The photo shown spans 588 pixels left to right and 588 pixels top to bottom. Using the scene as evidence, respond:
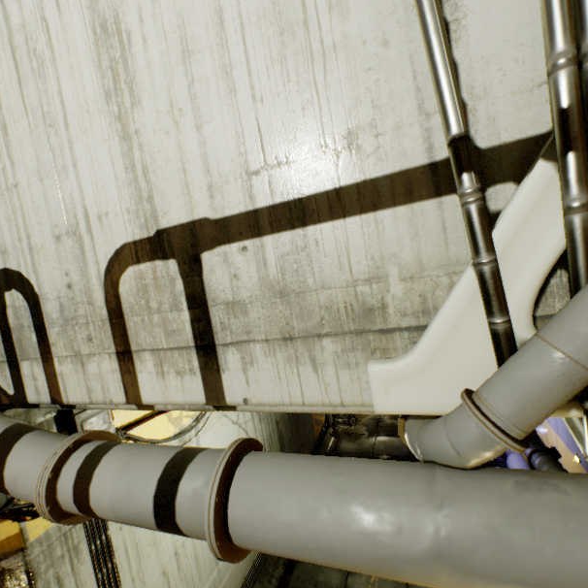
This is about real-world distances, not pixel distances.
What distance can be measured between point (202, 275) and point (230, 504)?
4.70ft

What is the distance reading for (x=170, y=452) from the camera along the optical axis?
210cm

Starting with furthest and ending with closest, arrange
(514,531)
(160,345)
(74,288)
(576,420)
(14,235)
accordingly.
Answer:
(14,235) → (74,288) → (160,345) → (576,420) → (514,531)

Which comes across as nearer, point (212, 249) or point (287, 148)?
point (287, 148)

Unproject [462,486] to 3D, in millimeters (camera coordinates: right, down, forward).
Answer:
(760, 870, 1403)

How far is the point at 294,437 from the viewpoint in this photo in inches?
446

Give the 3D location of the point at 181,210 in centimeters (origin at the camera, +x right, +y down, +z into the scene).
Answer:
(-81, -60, 223)

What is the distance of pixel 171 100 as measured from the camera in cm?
215

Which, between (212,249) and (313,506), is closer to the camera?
(313,506)

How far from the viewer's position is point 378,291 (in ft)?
5.97

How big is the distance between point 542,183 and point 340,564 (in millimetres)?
2008

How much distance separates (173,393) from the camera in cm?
249

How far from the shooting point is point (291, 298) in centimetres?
202

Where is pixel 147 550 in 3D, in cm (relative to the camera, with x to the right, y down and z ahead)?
(-251, 441, 533)

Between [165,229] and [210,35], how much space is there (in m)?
1.29

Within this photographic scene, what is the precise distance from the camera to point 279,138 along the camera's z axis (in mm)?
1911

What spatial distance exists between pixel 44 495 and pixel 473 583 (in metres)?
2.65

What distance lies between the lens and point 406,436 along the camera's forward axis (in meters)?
1.93

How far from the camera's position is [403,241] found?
5.70ft

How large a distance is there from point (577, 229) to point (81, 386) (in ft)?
12.3

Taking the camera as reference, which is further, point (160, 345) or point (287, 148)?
point (160, 345)

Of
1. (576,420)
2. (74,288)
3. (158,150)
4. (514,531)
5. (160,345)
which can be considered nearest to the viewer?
(514,531)

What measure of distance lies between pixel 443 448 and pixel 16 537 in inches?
205
